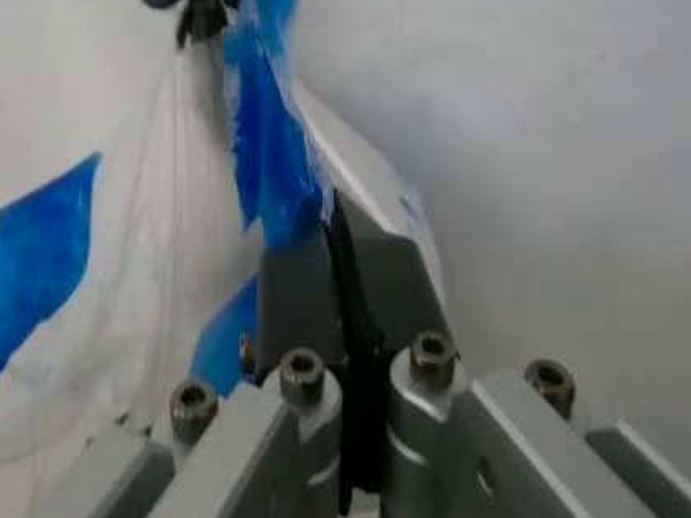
Seen from the camera, of the spot at 560,275 and the spot at 565,30 the further one is the spot at 560,275.
Seen from the camera, of the spot at 653,46 and the spot at 568,268 the further one is the spot at 568,268.
Seen from the camera, of the spot at 454,18 and the spot at 487,278 the further one is the spot at 487,278.
The photo places the spot at 466,68 at a depth of 399 mm.
The spot at 568,268 and the spot at 466,68 are 144 mm apart.
Taking depth into account, the spot at 487,278 and the spot at 565,30 are 153 mm apart.
